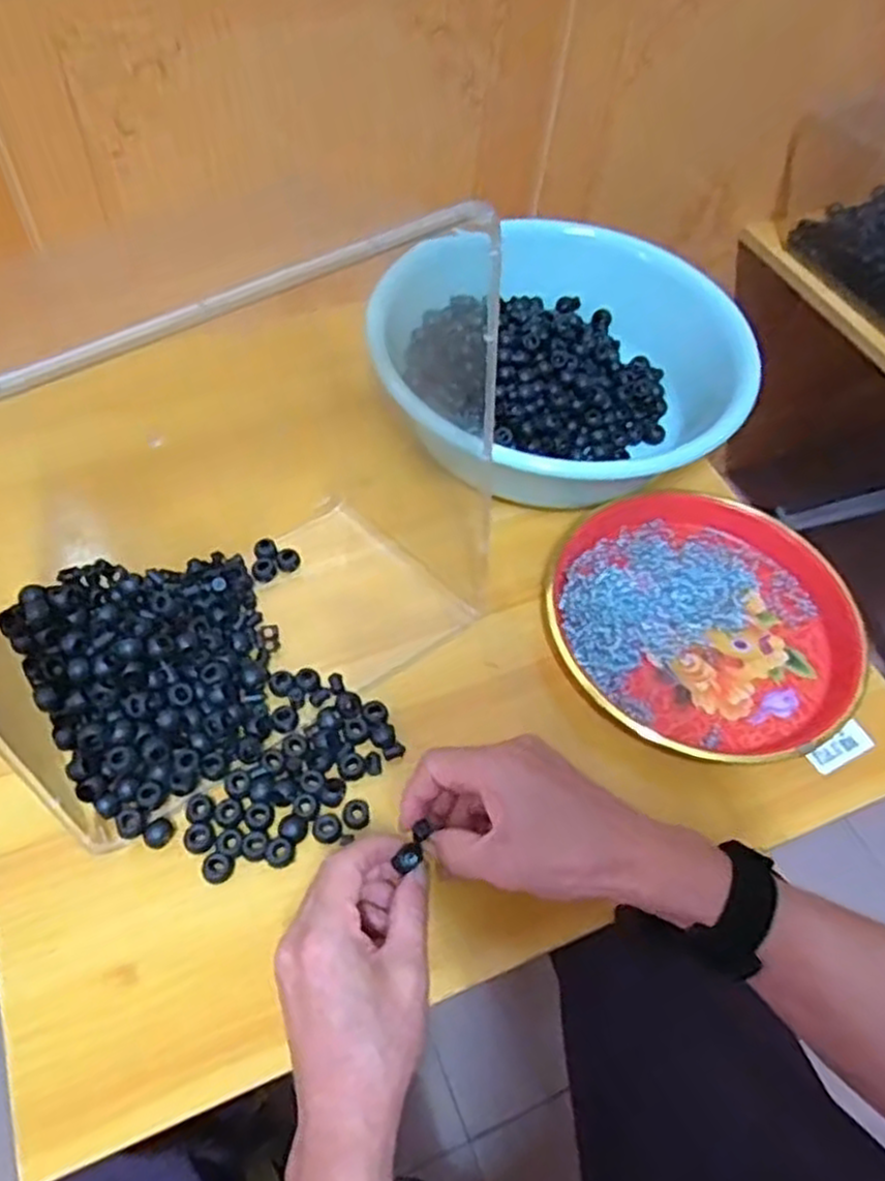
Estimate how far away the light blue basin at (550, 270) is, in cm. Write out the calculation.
Edge pixels: (372, 364), (762, 364)
Real span ≈ 33.1 cm
Apparent span = 762 - 372 = 390 px
Focal length ≈ 780 px
Depth = focal length * real span / apparent span = 780 * 33.1 / 390 = 66.2 cm
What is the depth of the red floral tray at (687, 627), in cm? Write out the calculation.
Edge pixels: (548, 629), (865, 629)
Real span ≈ 23.5 cm
Apparent span = 865 - 548 = 317 px
Depth = focal length * real span / apparent span = 780 * 23.5 / 317 = 57.8 cm
